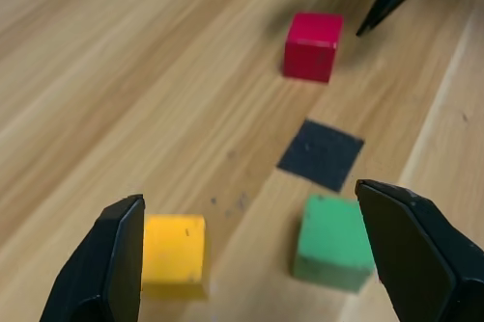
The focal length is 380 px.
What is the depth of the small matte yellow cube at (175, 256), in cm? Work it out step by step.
Real span ≈ 4.9 cm
Edges: (175, 214), (175, 298)
Apparent span = 298 - 214 = 84 px
Distance from the camera = focal length · real span / apparent span = 380 · 4.9 / 84 = 22.2 cm
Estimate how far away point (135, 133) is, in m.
0.316
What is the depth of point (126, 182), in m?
0.290
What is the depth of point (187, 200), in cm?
27.6
